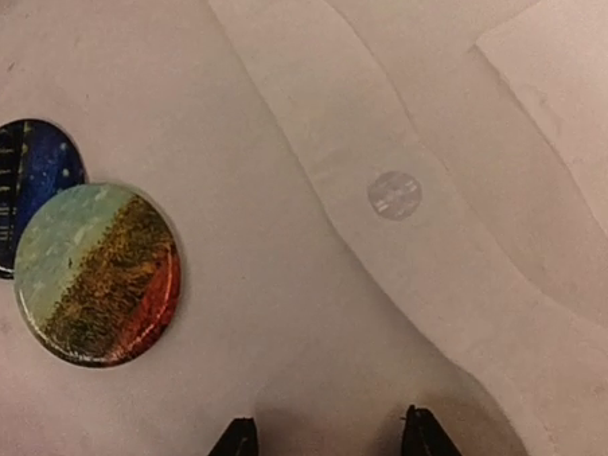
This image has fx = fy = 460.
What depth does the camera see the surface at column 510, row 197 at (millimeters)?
I'd estimate 104 mm.
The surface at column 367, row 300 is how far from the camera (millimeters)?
It's roughly 101 mm from the lens.
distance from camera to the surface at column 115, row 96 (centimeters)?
Estimated at 11.6 cm.
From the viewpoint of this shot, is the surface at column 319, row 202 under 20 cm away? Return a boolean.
True
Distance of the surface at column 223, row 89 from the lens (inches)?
The depth is 4.5 in.
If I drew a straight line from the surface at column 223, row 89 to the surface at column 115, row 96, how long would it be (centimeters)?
I get 3.1 cm.
